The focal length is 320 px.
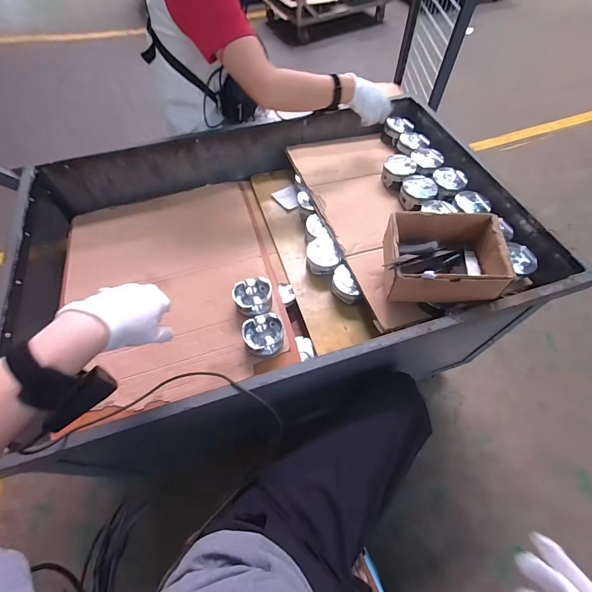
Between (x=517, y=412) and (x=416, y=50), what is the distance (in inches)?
70.05

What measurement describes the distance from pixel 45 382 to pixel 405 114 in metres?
1.076

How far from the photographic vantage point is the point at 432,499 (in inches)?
37.49

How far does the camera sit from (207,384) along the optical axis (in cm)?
66.3

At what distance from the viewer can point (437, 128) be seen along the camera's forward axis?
0.891 metres

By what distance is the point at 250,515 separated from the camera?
1.528 ft

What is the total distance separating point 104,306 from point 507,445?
1333 millimetres

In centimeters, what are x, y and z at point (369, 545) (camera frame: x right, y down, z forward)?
(21.5, 72.8, 92.1)

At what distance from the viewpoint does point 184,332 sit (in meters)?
0.722

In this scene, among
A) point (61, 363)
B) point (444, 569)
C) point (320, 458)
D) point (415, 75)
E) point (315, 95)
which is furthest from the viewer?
point (415, 75)

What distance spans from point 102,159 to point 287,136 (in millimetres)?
508

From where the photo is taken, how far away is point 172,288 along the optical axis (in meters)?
0.778

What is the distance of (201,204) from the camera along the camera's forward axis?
37.25 inches

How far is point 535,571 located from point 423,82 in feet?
6.362

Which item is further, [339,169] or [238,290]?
[339,169]

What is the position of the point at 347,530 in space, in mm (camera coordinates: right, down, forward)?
(80, 364, 490)

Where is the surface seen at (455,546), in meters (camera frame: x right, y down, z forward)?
(0.448, 0.701, 0.883)

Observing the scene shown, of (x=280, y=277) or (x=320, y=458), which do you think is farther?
(x=280, y=277)

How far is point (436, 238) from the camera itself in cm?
63.8

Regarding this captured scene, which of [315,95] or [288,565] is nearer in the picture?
[288,565]

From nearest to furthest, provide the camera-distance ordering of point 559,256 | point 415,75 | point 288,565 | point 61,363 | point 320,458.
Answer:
point 61,363
point 288,565
point 320,458
point 559,256
point 415,75

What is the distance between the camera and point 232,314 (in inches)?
29.20

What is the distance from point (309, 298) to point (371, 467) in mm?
375
